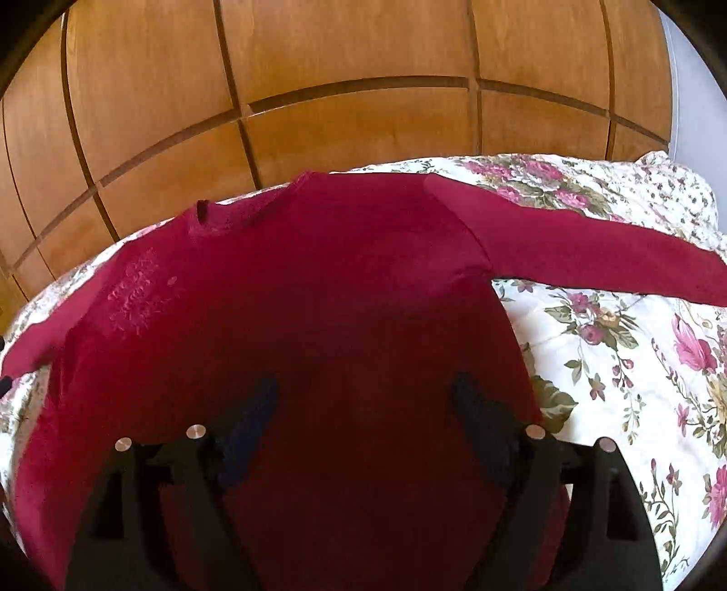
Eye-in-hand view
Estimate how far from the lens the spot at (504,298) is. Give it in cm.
16.0 cm.
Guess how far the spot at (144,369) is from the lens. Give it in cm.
Its depth is about 14.2 cm.
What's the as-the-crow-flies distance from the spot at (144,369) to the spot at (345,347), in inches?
roughly 5.5 in
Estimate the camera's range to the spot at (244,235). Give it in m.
It's about 0.222 m away.
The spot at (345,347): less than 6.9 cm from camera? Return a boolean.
false
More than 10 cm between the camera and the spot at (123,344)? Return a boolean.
true
